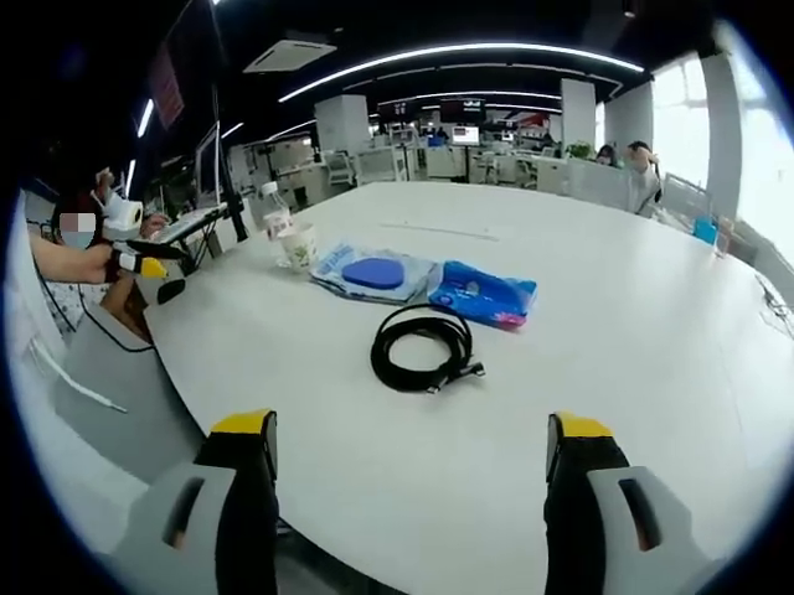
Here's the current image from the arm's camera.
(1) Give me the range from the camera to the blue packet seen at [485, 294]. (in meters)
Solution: 0.343
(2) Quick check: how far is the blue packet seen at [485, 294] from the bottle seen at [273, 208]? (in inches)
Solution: 16.1
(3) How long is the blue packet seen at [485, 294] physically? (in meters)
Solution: 0.137
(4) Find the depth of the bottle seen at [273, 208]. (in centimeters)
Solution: 43.2
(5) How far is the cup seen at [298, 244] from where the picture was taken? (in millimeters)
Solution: 435
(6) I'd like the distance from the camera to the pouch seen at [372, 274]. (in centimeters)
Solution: 41.1
